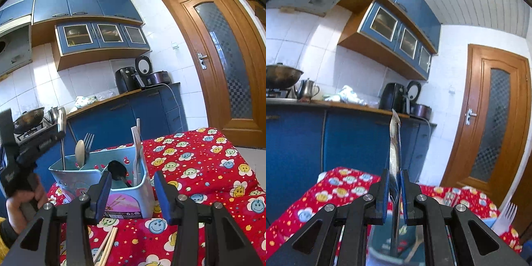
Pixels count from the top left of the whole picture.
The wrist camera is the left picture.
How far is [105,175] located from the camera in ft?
0.346

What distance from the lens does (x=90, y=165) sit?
0.236 metres

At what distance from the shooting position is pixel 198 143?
33.3cm

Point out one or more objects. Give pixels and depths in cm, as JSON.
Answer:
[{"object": "light blue utensil caddy", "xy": [82, 180], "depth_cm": 17.0}, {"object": "red smiley tablecloth", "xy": [202, 163], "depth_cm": 24.1}]

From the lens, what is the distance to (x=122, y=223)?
0.552 feet

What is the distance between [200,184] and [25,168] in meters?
0.285

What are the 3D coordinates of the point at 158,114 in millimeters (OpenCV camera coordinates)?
(233, -167, 1140)

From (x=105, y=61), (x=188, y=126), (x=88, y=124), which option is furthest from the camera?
(x=188, y=126)

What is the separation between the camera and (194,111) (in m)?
1.346

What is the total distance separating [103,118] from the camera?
31.76 inches

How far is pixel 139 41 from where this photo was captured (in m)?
1.249

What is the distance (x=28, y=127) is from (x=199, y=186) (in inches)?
38.58

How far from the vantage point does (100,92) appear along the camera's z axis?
131.3 centimetres

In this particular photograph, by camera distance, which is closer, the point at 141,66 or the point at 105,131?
the point at 105,131

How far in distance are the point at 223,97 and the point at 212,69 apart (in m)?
0.289

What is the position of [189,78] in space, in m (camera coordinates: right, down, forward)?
(0.629, -0.627, 1.209)

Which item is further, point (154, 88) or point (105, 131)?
point (154, 88)

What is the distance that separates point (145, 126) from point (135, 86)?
0.433 m
